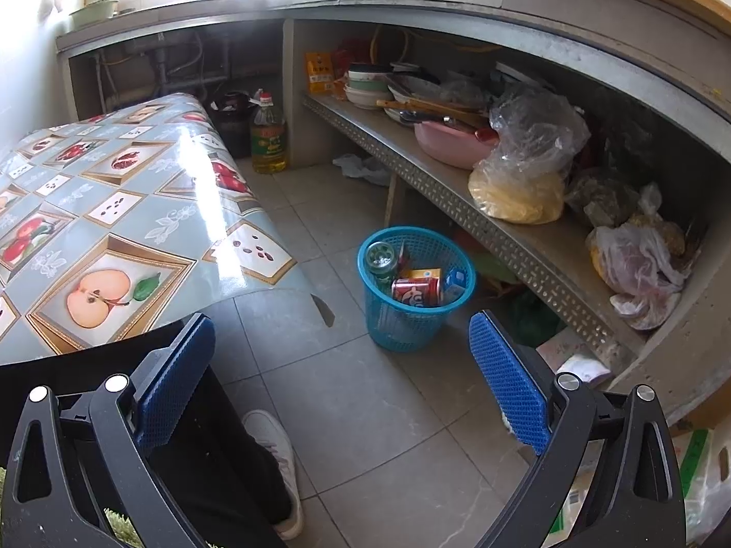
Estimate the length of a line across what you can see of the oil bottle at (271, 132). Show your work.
True span: about 14.5 cm
Edges: (250, 132), (285, 132)
Span in the image = 285 - 250 = 35 px
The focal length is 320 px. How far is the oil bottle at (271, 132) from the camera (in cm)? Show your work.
Depth = focal length * true span / span in the image = 320 * 14.5 / 35 = 132.6 cm
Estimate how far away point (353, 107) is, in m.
0.967
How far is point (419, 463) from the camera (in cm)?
48.4
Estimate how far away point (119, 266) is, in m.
0.228
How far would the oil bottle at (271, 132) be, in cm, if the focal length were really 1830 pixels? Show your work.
Depth = focal length * true span / span in the image = 1830 * 14.5 / 35 = 758.1 cm
